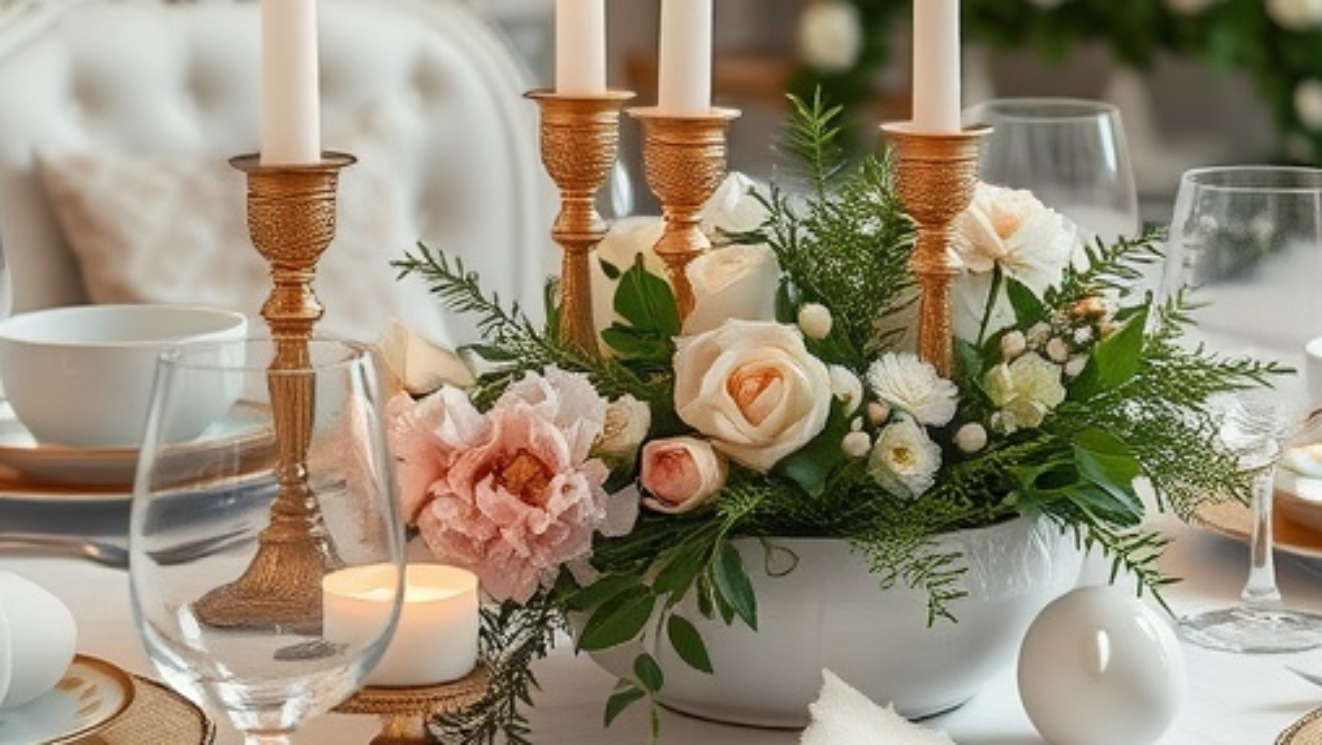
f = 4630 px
The camera's distance to the spot at pixel column 227, row 433 comes out to 1.75 m.
The distance of the wine glass near column 258, row 587 from the gold candlestick holder near column 290, row 386 is about 0.08 m.
In camera coordinates, the wine glass near column 258, row 587 has a depth of 1.75 m.
The distance from the camera to the gold candlestick holder near column 290, row 386 is 1.77 m.
The spot at pixel column 227, row 392 is at a depth of 1.74 m.
